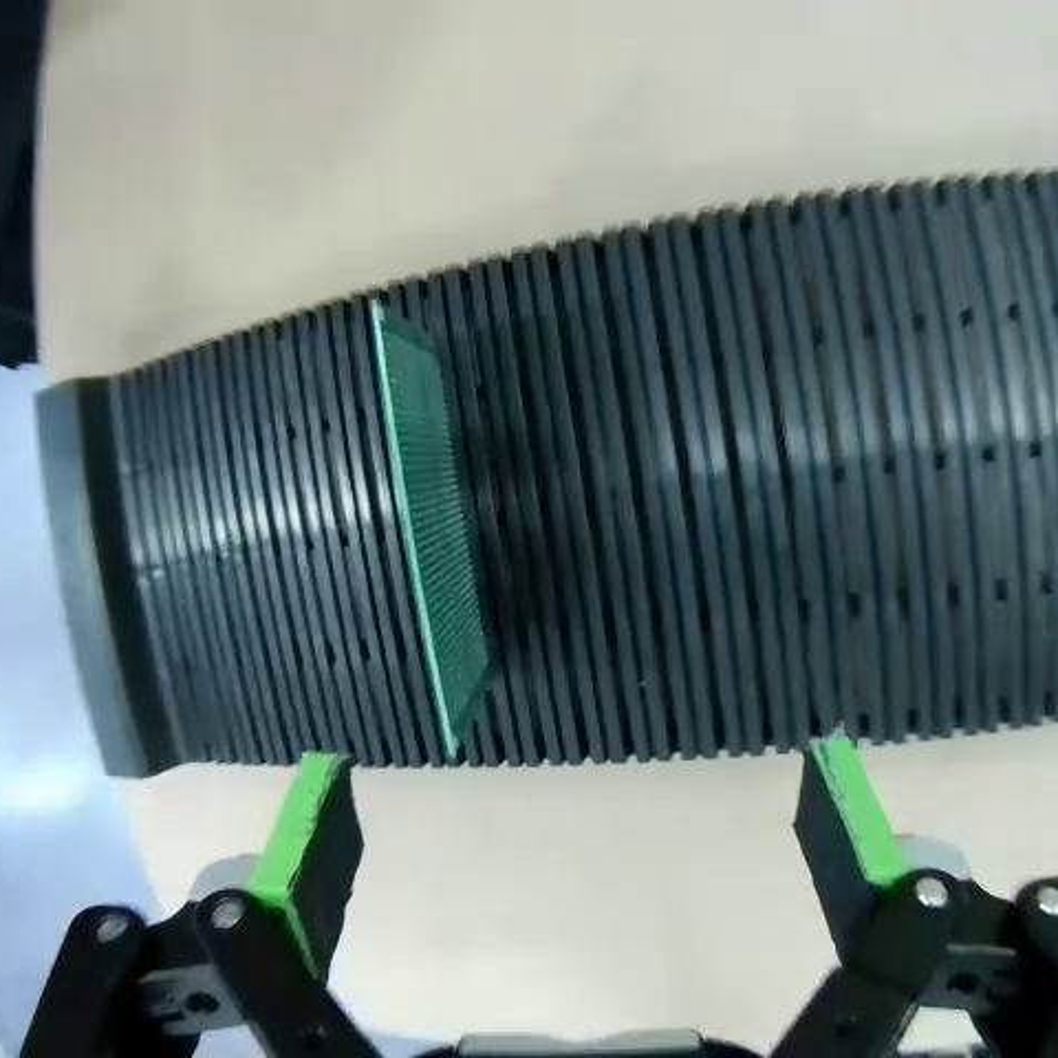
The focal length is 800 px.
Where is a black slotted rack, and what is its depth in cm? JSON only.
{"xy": [900, 461], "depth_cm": 22.6}
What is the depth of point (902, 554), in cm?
23.1
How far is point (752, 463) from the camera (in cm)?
23.7
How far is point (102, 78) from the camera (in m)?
0.31
